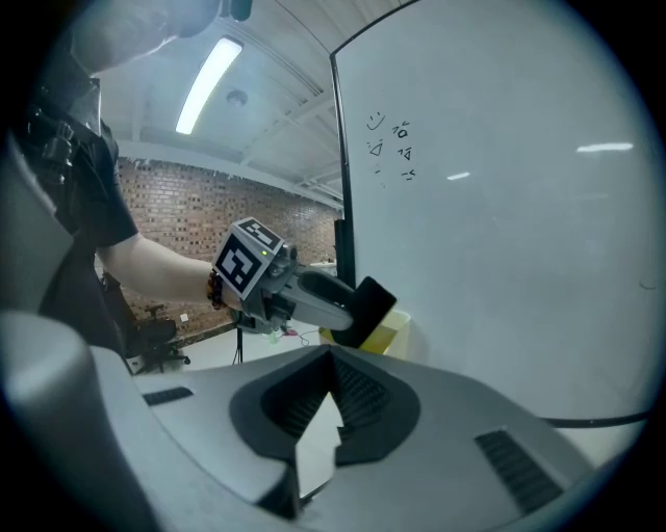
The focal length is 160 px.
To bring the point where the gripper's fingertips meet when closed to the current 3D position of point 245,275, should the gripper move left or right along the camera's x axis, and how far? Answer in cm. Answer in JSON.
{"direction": "left", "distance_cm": 9.2}

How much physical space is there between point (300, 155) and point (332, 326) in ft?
9.571

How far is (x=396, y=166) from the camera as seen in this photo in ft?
0.713

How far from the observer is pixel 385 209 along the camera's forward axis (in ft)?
0.798

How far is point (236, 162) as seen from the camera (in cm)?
204.1

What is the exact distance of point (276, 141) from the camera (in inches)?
73.39

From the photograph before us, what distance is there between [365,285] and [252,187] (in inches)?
114.10

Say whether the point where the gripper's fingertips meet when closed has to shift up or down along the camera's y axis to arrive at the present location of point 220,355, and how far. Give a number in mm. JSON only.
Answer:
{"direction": "down", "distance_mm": 974}

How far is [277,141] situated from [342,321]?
2.651 metres

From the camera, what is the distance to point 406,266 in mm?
227

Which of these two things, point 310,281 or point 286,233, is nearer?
point 310,281

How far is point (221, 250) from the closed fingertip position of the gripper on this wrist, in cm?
15.4

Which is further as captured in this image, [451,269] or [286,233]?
[286,233]

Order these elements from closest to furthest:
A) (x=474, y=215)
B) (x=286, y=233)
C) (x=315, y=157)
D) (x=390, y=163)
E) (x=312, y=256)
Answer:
(x=474, y=215)
(x=390, y=163)
(x=315, y=157)
(x=286, y=233)
(x=312, y=256)

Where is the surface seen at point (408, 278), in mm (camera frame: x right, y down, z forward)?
(116, 22, 226)

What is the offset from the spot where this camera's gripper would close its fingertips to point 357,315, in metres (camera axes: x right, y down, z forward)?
(0.038, 0.009, 0.081)

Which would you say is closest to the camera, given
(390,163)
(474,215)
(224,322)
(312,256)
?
(474,215)

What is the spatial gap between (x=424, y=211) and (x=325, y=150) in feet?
9.221

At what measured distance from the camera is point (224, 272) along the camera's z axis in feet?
0.553

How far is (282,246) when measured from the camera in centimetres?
21.6

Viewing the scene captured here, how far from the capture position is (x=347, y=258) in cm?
31.1

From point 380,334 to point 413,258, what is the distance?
12.0 centimetres

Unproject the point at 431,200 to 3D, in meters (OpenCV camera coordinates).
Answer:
(0.138, -0.091, 0.189)

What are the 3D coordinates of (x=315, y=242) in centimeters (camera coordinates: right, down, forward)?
(-40.4, -54.1, 375.5)

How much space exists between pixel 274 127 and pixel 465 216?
250.2 centimetres

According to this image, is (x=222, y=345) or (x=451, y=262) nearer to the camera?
(x=451, y=262)

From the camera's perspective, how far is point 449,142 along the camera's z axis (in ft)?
0.505
